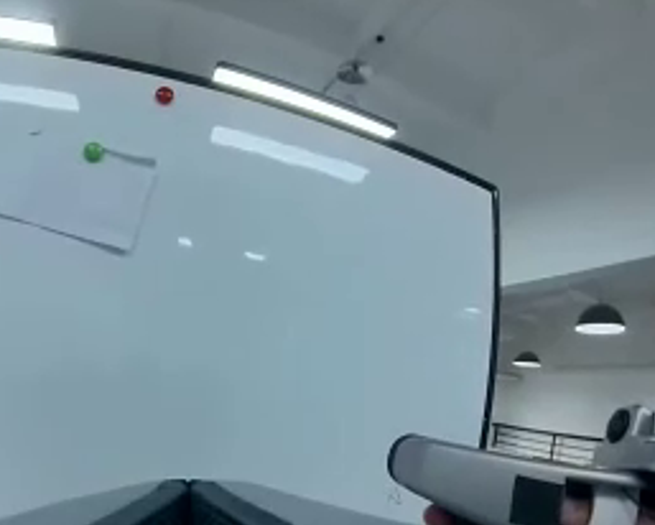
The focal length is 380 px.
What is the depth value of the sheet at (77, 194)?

Approx. 46.2 centimeters

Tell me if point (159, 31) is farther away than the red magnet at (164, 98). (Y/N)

Y

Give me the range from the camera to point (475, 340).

Approx. 75.3 centimeters

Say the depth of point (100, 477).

Approx. 39.7 centimeters

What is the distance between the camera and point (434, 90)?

Approx. 297.3 centimeters

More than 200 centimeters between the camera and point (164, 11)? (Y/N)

Y

